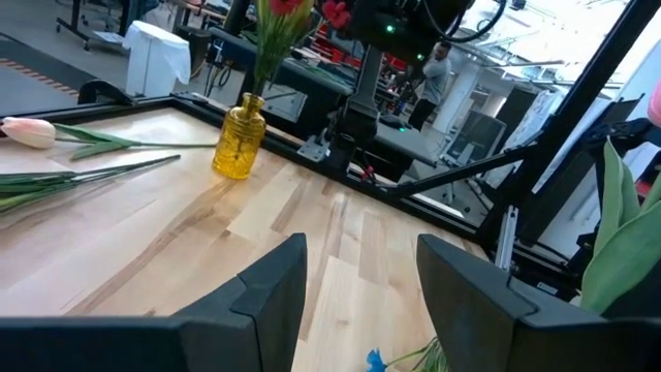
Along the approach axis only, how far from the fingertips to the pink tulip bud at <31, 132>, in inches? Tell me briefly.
10.7 in ahead.
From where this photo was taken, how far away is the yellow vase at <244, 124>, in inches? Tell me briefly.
19.7 in from the camera.
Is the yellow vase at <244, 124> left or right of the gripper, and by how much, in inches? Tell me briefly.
Roughly 5.7 in to the left.
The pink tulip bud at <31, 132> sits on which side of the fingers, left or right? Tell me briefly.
Left.
